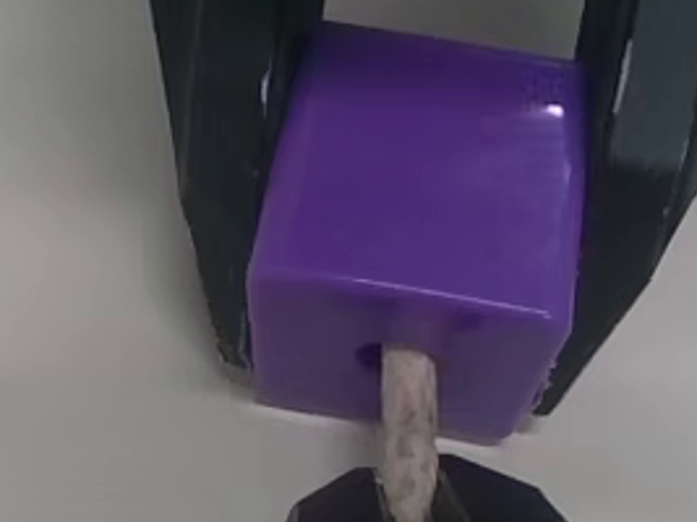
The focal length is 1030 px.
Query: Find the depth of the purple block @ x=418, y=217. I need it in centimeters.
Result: It's 9.5 centimeters away.
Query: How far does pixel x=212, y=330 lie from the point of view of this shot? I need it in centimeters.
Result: Depth: 11.9 centimeters.
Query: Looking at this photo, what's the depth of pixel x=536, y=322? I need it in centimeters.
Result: It's 9.3 centimeters away.
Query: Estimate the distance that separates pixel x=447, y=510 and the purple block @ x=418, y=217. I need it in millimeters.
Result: ~27 millimeters
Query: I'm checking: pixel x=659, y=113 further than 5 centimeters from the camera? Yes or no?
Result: yes
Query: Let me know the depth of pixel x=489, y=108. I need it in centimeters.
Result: It's 10.1 centimeters away.
